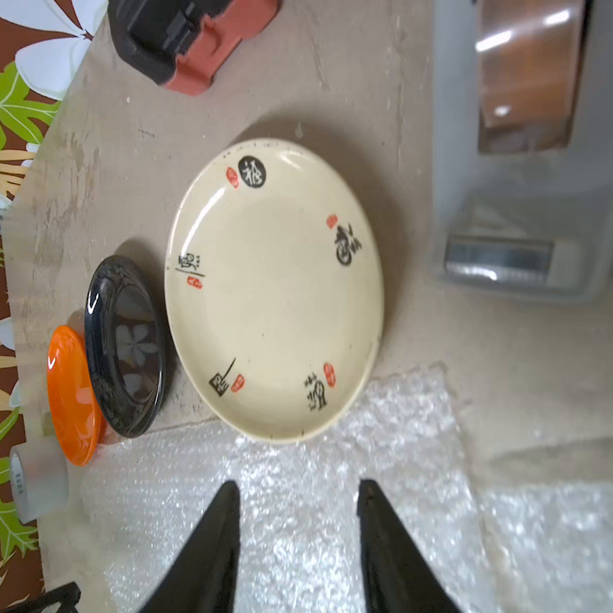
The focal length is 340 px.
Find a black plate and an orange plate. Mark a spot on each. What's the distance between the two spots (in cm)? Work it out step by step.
Black plate: at (125, 322), depth ≈ 31.5 cm
Orange plate: at (77, 418), depth ≈ 40.4 cm
Difference in the image plane ≈ 14.8 cm
Depth difference = 40.4 − 31.5 = 8.9 cm
Distance = √(difference in the image plane² + depth difference²) = √(14.8² + 8.9²) = 17.3 cm
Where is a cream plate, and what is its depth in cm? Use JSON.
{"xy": [272, 260], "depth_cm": 20.2}
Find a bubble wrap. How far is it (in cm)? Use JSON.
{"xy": [152, 479], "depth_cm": 31.7}
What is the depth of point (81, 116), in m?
0.39
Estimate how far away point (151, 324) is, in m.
0.28
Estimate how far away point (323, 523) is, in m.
0.19
